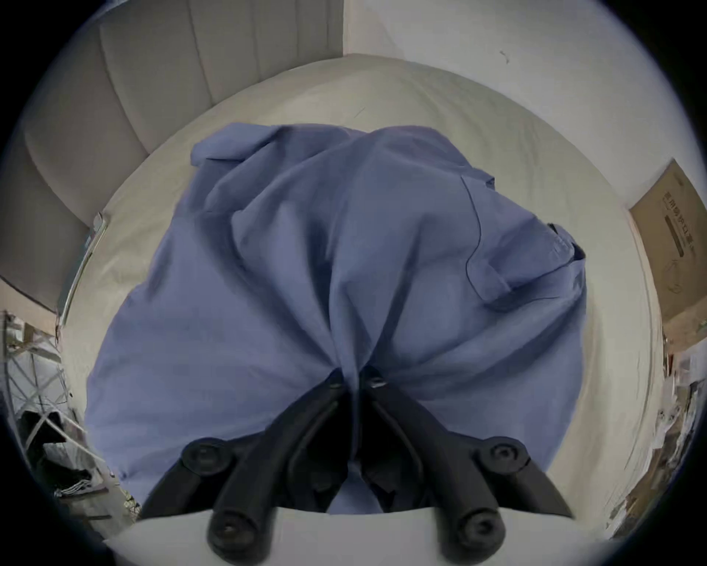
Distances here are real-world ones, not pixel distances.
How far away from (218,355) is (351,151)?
0.503 feet

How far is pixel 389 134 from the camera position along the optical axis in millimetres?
121

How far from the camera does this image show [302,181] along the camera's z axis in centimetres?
12.1

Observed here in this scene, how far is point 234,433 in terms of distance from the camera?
3.58 inches

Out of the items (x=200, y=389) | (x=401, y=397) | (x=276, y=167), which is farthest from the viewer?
(x=276, y=167)

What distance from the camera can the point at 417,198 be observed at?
0.100 meters

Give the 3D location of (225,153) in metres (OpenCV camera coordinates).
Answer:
(-0.114, -0.116, 0.141)

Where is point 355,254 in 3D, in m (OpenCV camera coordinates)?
(0.001, -0.014, 0.096)

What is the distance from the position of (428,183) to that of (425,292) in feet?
0.198

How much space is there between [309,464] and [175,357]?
0.383ft

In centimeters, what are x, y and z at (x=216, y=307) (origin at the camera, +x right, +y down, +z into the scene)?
(-8.3, 1.4, 10.9)

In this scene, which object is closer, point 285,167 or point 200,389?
point 200,389

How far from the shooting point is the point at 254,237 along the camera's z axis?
0.118 m

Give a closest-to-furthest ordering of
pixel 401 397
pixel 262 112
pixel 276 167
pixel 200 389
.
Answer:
pixel 401 397
pixel 200 389
pixel 276 167
pixel 262 112

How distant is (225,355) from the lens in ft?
0.346

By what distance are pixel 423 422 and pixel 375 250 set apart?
0.243 feet

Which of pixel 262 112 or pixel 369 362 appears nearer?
pixel 369 362

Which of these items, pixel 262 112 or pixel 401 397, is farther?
pixel 262 112

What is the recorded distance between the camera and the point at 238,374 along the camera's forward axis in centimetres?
10.3

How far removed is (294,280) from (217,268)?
0.169 ft

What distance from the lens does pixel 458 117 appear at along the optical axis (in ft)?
0.727

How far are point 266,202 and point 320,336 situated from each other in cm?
8.7

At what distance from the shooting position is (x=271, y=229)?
0.118 meters
